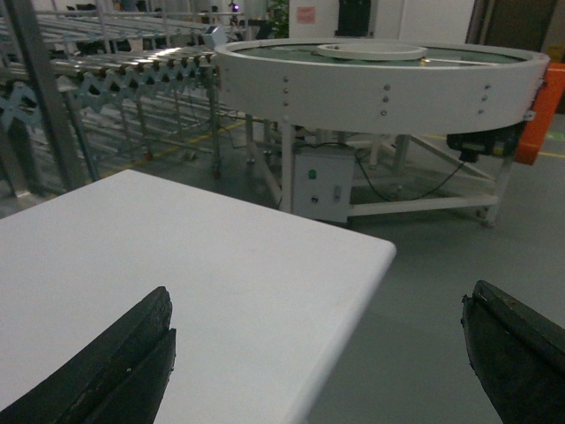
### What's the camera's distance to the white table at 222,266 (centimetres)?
43.0 cm.

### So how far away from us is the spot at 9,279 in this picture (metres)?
Around 0.413 m.

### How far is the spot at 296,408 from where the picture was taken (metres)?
Roughly 0.279 m.

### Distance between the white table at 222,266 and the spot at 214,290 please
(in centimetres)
4.2 cm or so.

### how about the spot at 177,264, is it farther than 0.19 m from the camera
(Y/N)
Y

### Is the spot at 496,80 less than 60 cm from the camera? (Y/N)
N

